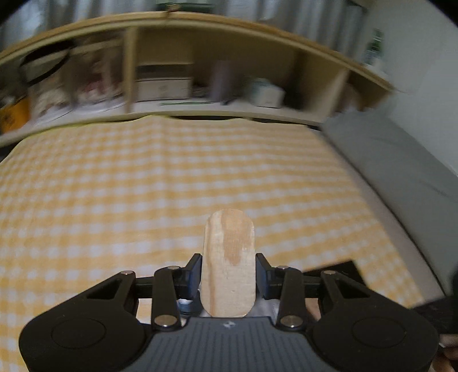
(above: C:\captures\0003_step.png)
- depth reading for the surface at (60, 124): 42.6 cm.
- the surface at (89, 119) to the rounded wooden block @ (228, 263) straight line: 57.0 cm.
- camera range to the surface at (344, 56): 50.3 cm.
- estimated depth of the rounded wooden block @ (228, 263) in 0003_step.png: 13.7 cm.
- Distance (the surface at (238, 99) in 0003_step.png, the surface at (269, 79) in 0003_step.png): 22.3 cm.
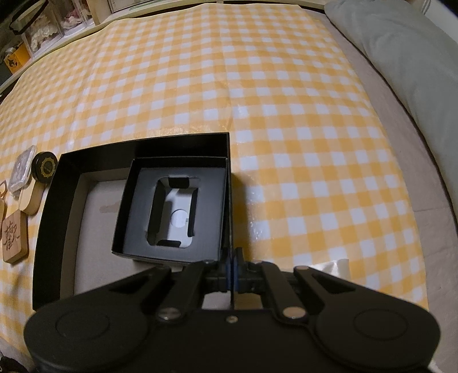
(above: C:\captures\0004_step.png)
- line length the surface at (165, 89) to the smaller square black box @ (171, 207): 19.7 cm.
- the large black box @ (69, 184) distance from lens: 19.4 cm.
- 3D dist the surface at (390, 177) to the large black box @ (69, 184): 40.6 cm.
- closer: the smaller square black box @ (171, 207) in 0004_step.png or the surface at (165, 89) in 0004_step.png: The smaller square black box @ (171, 207) in 0004_step.png.
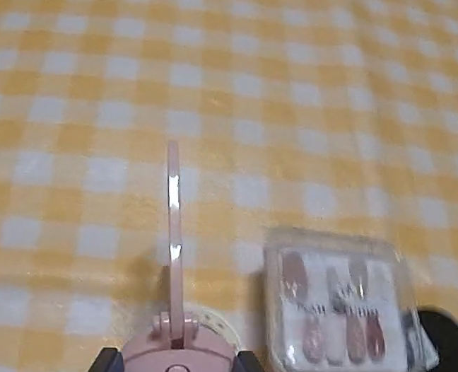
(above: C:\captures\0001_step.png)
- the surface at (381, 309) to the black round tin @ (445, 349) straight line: 4.5 cm.
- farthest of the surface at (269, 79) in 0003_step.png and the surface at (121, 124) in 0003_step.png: The surface at (269, 79) in 0003_step.png.
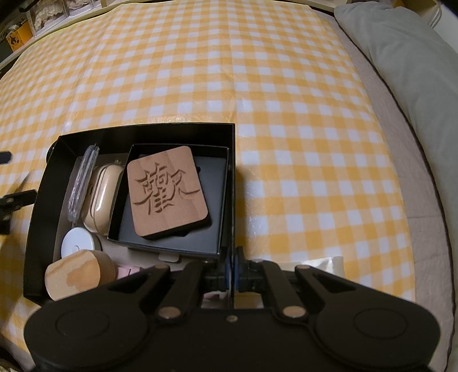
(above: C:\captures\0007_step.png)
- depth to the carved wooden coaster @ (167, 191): 17.2 cm.
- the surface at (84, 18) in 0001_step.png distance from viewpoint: 33.2 cm.
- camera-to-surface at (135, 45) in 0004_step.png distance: 32.7 cm.
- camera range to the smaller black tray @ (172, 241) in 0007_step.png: 16.9 cm.
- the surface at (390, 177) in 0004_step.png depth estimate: 23.2 cm.
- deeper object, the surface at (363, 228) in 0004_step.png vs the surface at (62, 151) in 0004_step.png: The surface at (62, 151) in 0004_step.png.
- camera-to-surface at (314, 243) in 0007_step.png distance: 20.7 cm.
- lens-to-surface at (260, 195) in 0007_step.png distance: 22.3 cm.
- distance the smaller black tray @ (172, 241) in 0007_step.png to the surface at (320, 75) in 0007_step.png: 33.4 cm.
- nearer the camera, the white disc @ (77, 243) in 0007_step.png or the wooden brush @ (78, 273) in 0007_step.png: The wooden brush.
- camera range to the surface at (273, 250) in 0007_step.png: 20.4 cm.
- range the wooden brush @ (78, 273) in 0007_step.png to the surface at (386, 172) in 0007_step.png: 37.7 cm.
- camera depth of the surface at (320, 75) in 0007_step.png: 29.2 cm.
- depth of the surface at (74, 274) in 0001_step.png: 23.5 cm.
